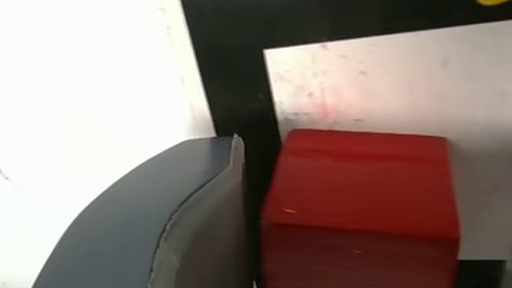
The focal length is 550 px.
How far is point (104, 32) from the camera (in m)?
0.14
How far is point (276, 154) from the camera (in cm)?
15.2
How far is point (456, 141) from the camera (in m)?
0.14
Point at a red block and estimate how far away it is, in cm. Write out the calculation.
Pixel: (360, 218)
Edges: (262, 238), (458, 248)
Span in the image = sqrt((458 - 262)**2 + (248 - 238)**2) = 196 px
Actual span ~ 4.0 cm
Distance from the camera = focal length * actual span / span in the image = 550 * 4.0 / 196 = 11.2 cm
